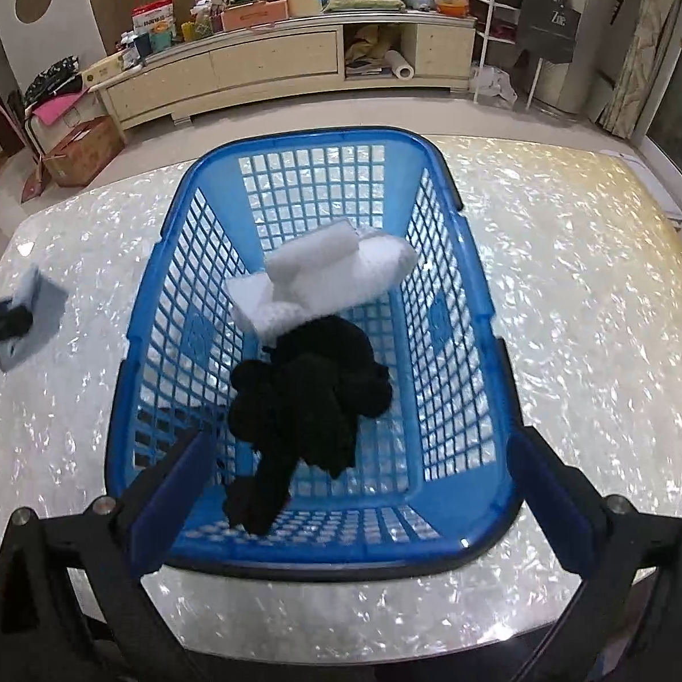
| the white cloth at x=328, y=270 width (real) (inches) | 2.1 |
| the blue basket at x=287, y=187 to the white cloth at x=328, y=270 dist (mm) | 96 |
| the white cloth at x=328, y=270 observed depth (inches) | 8.3 |
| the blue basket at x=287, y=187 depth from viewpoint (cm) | 25.7 |
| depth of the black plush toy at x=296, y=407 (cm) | 17.5 |
